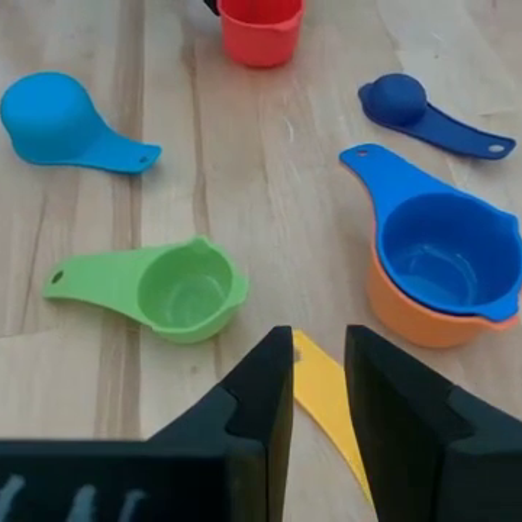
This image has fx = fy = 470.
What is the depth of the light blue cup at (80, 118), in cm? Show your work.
True size ≈ 5.9 cm
Opposite edges: (76, 165), (84, 88)
Size in pixels = √((84 − 76)² + (165 − 88)²) = 77 px
Distance from the camera = focal length × true size / size in pixels = 470 × 5.9 / 77 = 36.0 cm
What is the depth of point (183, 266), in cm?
28.9
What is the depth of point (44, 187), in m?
0.348
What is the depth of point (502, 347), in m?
0.281
